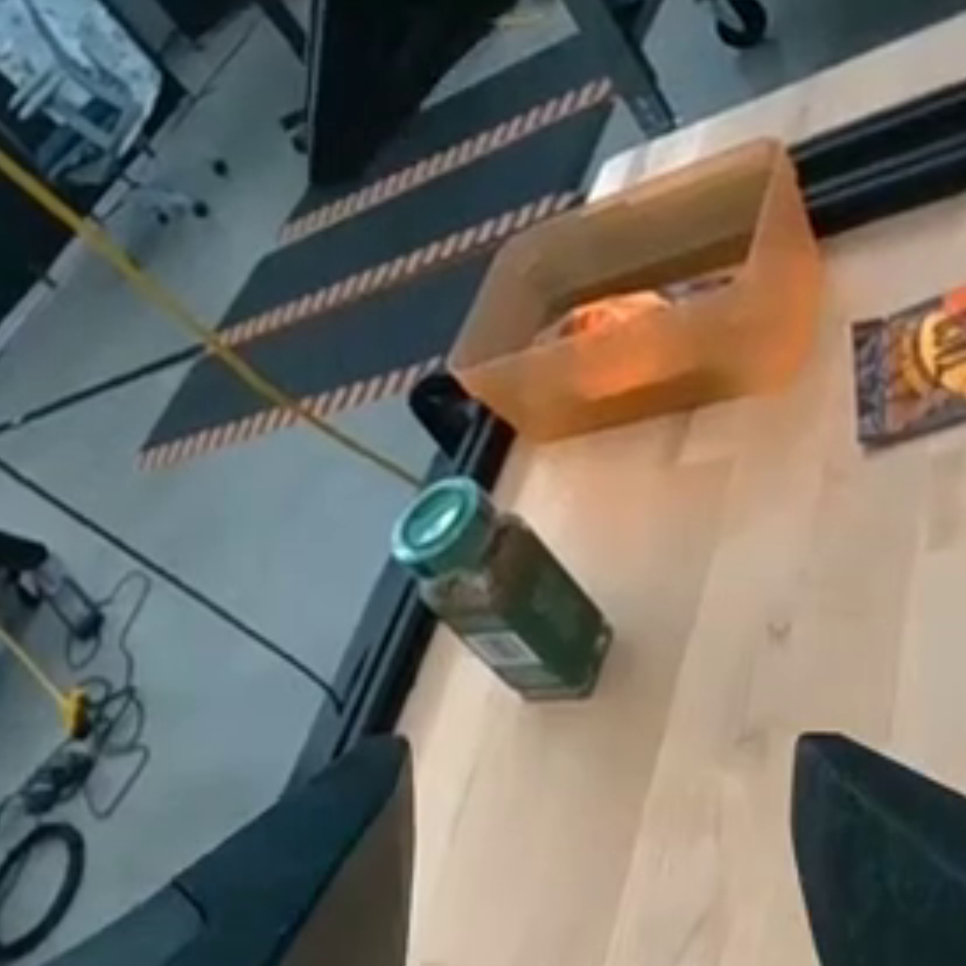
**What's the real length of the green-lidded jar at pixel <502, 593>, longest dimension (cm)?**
11.2 centimetres.

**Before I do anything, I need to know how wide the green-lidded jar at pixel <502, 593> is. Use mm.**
I'd estimate 51 millimetres.

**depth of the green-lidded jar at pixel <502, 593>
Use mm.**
Looks like 468 millimetres.

